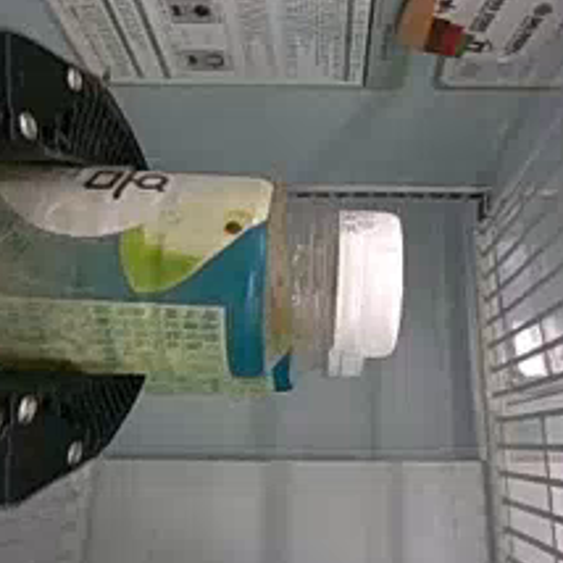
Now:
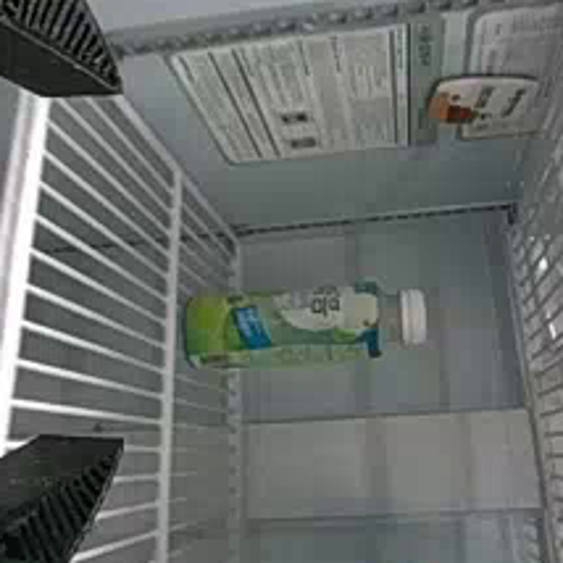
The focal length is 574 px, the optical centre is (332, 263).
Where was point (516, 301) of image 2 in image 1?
[479, 321]
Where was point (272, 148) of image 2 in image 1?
[157, 63]
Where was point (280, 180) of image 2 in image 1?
[173, 120]
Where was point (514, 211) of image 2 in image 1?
[487, 203]
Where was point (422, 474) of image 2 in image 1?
[335, 546]
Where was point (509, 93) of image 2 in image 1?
[526, 9]
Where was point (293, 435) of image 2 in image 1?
[164, 480]
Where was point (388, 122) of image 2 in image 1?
[336, 40]
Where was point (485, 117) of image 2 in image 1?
[482, 48]
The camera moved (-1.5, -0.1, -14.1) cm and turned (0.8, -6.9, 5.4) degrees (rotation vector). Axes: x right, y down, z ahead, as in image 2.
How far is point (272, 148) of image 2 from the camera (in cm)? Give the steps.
In image 1: (157, 63)
Lens distortion: small
With the camera's turn undone = (157, 63) rotated by (-0.8, 6.9, -5.4) degrees = (214, 91)
Disparity in x = 214 − 272 = -58 px
Pixels from centre = 214 − 332 = -118 px
Depth = (focal length × move right − pixels from centre × move ahead) / disparity = (574 × (-1.5) − (-118) × (-14.1)) / (-58) = (-861 − 1663.8) / (-58) = -2524.8 / (-58) = 43.5 cm
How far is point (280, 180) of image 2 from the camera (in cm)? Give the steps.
In image 1: (173, 120)
Lens distortion: small
With the camera's turn undone = (173, 120) rotated by (-0.8, 6.9, -5.4) degrees = (234, 144)
Disparity in x = 234 − 280 = -46 px
Pixels from centre = 234 − 332 = -98 px
Depth = (focal length × move right − pixels from centre × move ahead) / disparity = (574 × (-1.5) − (-98) × (-14.1)) / (-46) = (-861 − 1381.8) / (-46) = -2242.8 / (-46) = 48.8 cm
